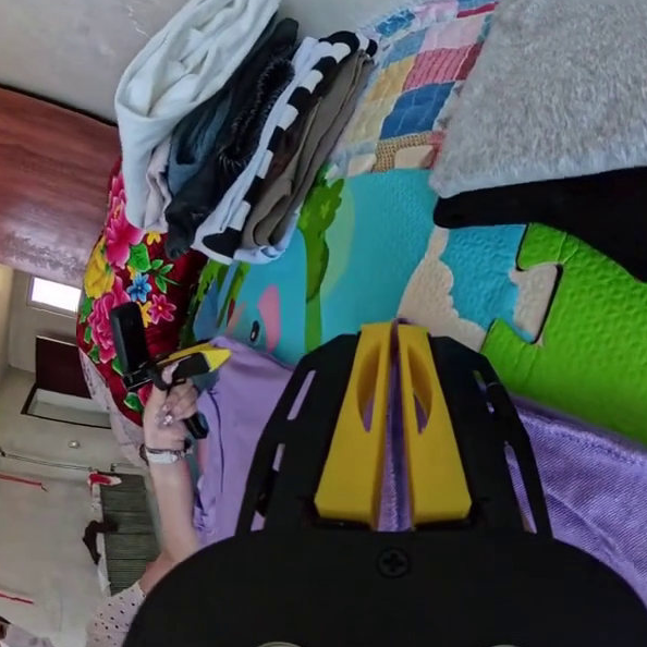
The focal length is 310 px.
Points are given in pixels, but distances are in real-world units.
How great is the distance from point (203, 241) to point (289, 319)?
196 millimetres

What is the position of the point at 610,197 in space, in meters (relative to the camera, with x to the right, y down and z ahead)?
(0.117, -0.055, 0.084)

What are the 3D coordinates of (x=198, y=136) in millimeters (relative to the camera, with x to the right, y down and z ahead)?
(-155, -212, 313)

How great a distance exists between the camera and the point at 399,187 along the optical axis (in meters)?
0.255

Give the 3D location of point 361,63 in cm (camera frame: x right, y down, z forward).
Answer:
(3.4, -38.3, 35.9)

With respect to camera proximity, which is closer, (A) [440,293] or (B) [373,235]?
(A) [440,293]

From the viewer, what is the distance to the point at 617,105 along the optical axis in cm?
7.1

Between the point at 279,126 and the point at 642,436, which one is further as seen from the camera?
the point at 279,126

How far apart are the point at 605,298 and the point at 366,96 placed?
0.405m

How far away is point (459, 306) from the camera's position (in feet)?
0.593

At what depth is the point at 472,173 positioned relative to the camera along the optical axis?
145 millimetres

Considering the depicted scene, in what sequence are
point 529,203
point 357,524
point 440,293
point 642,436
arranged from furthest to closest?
1. point 440,293
2. point 529,203
3. point 642,436
4. point 357,524

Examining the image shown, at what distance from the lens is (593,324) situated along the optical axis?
11.2 cm

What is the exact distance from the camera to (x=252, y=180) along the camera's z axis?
36.4 centimetres

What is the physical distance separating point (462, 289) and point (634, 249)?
10.8 centimetres

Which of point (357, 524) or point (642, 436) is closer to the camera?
point (357, 524)

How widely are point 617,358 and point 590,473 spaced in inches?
2.21

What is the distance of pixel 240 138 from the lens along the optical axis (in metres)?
0.342

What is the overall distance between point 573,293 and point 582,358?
35 mm

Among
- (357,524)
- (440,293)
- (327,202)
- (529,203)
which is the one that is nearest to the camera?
(357,524)

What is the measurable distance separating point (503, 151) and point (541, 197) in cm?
3.4

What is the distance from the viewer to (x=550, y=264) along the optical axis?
0.446 feet

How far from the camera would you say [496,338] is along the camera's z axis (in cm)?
15.6
